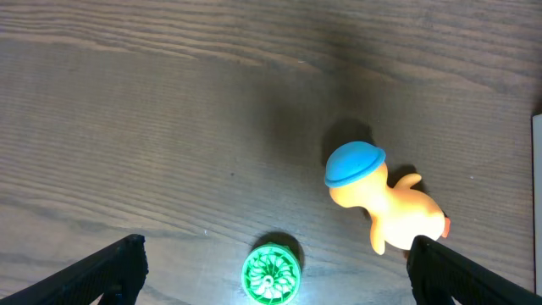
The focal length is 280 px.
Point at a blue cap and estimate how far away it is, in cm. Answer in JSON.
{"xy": [356, 158], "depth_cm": 21.4}
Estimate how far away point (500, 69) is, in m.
0.258
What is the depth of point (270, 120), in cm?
27.9
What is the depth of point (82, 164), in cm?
29.8
